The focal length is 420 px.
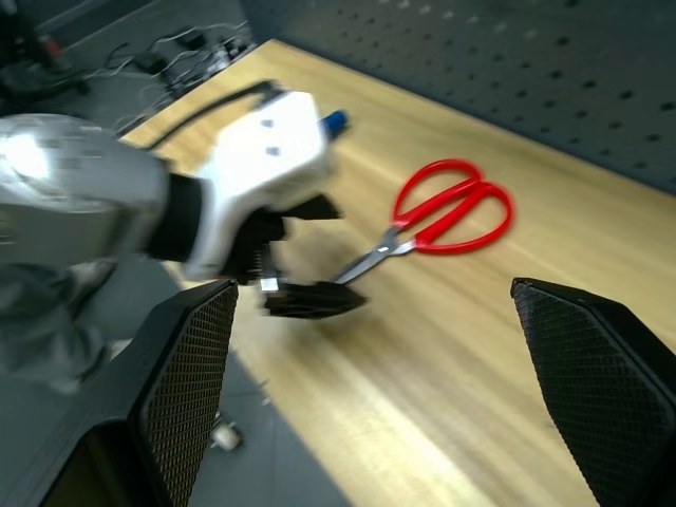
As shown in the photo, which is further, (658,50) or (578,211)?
(578,211)

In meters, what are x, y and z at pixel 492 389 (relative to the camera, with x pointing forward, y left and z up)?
(0.242, -0.093, -0.079)

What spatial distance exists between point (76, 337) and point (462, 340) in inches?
39.79

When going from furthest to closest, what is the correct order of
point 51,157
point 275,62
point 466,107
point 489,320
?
point 275,62
point 466,107
point 489,320
point 51,157

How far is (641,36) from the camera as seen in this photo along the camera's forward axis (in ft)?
0.783

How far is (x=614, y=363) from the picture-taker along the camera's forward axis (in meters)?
0.068

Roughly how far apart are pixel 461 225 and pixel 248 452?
79.9 centimetres

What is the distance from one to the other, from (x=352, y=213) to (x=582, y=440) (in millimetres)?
287

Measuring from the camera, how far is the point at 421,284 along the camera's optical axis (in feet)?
0.971

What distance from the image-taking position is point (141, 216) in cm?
19.2

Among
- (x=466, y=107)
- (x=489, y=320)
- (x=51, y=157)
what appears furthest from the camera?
(x=466, y=107)

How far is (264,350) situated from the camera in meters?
0.296

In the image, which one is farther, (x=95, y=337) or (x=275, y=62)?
(x=95, y=337)

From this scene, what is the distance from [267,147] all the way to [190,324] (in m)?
0.136

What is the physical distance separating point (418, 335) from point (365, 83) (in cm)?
30.3

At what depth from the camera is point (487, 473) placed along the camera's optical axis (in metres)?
0.219

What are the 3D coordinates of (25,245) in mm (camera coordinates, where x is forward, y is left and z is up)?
(172, 128, 3)

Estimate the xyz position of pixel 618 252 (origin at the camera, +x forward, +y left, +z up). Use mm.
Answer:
(271, -187, 0)

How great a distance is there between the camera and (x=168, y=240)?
8.24 inches

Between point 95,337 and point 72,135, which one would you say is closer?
point 72,135

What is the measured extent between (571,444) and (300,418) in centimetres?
20.6

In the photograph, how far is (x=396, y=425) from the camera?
24.5 centimetres

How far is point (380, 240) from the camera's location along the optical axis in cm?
32.9
